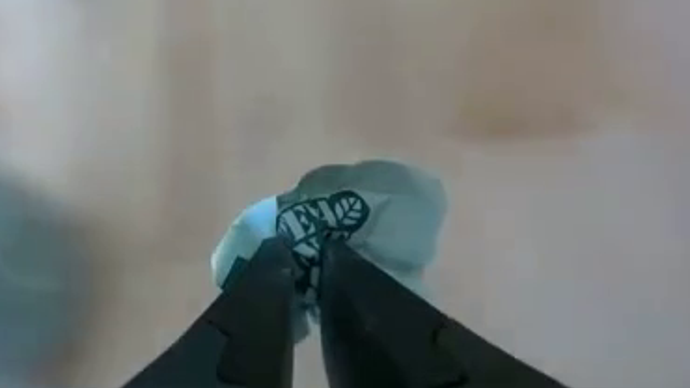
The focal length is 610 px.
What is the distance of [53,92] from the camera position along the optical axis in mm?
235

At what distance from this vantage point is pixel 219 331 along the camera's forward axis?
7.1cm

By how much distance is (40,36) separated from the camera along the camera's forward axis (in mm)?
251

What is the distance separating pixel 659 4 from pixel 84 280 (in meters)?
0.191

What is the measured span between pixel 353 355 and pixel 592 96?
0.392ft

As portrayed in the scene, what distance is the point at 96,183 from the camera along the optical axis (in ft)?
0.687

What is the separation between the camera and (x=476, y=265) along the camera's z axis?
0.530 feet

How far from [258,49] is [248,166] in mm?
46

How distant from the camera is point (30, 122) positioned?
0.761 feet

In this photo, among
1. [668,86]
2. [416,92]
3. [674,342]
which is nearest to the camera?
[674,342]

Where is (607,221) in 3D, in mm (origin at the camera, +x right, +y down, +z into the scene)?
(62, 6, 157)

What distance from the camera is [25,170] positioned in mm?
223

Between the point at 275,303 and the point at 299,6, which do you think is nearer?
the point at 275,303

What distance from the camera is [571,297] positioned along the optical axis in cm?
15.3

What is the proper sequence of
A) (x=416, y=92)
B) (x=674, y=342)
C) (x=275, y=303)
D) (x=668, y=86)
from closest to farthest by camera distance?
(x=275, y=303) → (x=674, y=342) → (x=668, y=86) → (x=416, y=92)

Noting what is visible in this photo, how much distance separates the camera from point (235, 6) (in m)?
0.221

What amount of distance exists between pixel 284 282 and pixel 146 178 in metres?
0.133

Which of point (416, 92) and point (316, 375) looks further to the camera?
point (416, 92)

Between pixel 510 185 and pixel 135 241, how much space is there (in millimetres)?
117

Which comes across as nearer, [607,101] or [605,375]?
[605,375]

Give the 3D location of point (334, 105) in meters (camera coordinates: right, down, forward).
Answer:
(-0.004, -0.028, 0.192)

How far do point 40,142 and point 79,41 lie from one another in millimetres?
48

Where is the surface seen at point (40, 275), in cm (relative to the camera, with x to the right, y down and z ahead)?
(-10.7, 2.9, 20.1)
